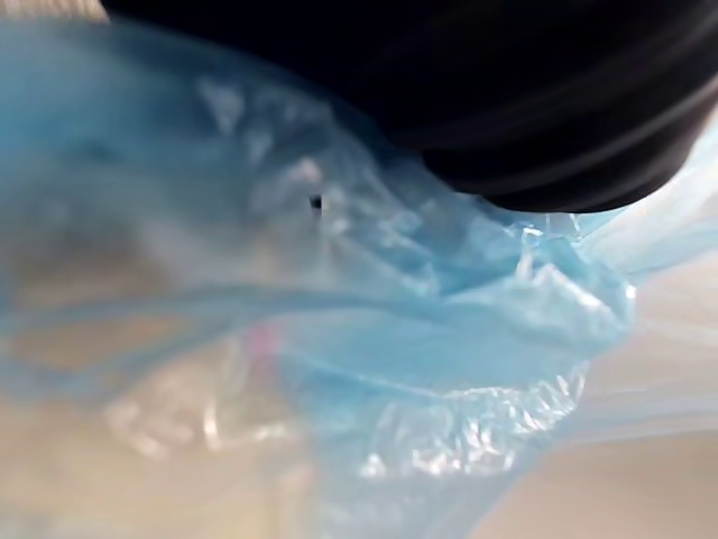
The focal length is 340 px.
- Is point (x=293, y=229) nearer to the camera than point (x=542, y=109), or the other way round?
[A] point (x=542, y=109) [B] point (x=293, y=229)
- [A] point (x=542, y=109)
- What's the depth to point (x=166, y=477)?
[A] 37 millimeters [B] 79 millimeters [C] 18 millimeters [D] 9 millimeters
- [B] 79 millimeters
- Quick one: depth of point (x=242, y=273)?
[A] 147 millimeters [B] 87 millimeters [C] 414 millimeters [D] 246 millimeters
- [B] 87 millimeters
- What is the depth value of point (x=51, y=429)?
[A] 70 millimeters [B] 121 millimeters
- [A] 70 millimeters
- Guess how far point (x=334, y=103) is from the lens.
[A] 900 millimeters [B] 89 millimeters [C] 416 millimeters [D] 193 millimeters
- [B] 89 millimeters
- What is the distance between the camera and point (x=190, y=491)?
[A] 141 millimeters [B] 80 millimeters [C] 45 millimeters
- [B] 80 millimeters
